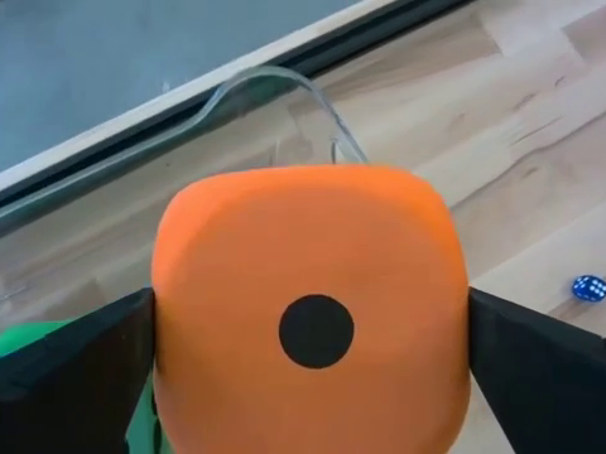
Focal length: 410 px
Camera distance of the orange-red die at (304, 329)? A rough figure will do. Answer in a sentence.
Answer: The estimated depth of the orange-red die at (304, 329) from the camera is 9 cm.
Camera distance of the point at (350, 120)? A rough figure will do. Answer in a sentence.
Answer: The estimated depth of the point at (350, 120) from the camera is 31 cm.
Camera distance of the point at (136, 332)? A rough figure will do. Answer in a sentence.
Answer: The estimated depth of the point at (136, 332) from the camera is 9 cm.
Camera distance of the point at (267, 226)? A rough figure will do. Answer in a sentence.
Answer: The estimated depth of the point at (267, 226) from the camera is 9 cm.
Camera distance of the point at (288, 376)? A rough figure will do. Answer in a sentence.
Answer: The estimated depth of the point at (288, 376) from the camera is 9 cm.
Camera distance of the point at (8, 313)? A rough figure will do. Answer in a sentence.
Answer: The estimated depth of the point at (8, 313) from the camera is 25 cm.
